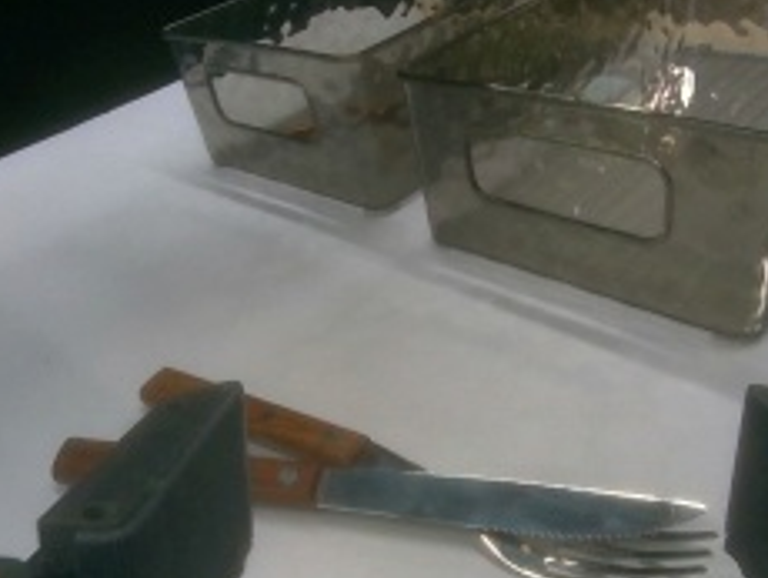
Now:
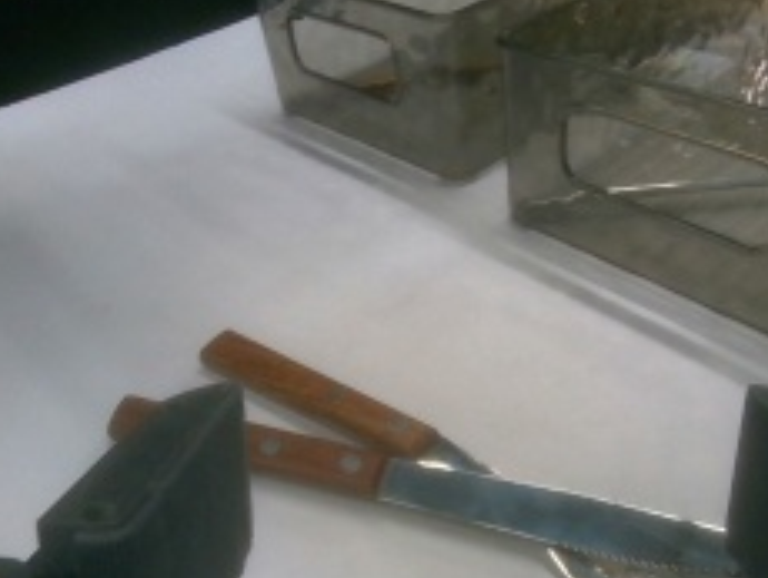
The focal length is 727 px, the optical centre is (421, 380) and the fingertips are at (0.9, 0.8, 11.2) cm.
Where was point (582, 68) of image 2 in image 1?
[479, 90]
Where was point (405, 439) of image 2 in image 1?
[339, 449]
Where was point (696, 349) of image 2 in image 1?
[611, 340]
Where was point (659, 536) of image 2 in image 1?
[582, 510]
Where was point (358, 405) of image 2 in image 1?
[294, 422]
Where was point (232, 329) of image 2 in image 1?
[169, 366]
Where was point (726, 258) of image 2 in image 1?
[631, 254]
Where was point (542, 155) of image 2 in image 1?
[453, 176]
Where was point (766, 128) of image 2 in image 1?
[644, 128]
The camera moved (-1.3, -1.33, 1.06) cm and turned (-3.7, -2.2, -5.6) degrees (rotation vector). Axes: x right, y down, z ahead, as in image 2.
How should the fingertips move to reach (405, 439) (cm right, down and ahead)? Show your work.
Same point in image 1: (339, 449)
Lens distortion: small
Without the rotation = (339, 449) rotated by (3.7, 2.2, 5.6) degrees = (363, 395)
Parallax in y = 395 - 439 = -44 px
Pixels from centre = 395 - 380 = 15 px
Depth = (focal length * move down - pixels from centre * move ahead) / parallax = (727 * (-1.33) - 15 * 1.06) / (-44) = (-966.91 - 15.9) / (-44) = -982.81 / (-44) = 22.3 cm
Right of the camera = (x - centre x) * depth / focal length = (405 - 421) * 22.3 / 727 = -0.5 cm
Down from the camera = (y - centre y) * depth / focal length = (439 - 380) * 22.3 / 727 = 1.8 cm
From the fingertips = (right, down, depth) - fingertips = (-0.5, 1.8, 22.3) - (0.9, 0.8, 11.2) = (-1.4, 1.0, 11.1) cm
Between the fingers? no
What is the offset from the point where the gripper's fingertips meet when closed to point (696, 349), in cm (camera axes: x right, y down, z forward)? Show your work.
Same point in image 1: (611, 340)
Lens distortion: small
Without the rotation = (611, 340) rotated by (3.7, 2.2, 5.6) degrees = (647, 313)
Parallax in x = 647 - 696 = -49 px
Pixels from centre = 647 - 421 = 226 px
Depth = (focal length * move right - pixels from centre * move ahead) / parallax = (727 * (-1.3) - 226 * 1.06) / (-49) = (-945.1 - 239.56) / (-49) = -1184.66 / (-49) = 24.2 cm
Right of the camera = (x - centre x) * depth / focal length = (696 - 421) * 24.2 / 727 = 9.2 cm
Down from the camera = (y - centre y) * depth / focal length = (349 - 380) * 24.2 / 727 = -1.0 cm
From the fingertips = (right, down, depth) - fingertips = (9.2, -1.0, 24.2) - (0.9, 0.8, 11.2) = (8.3, -1.8, 13.0) cm
Between the fingers? no
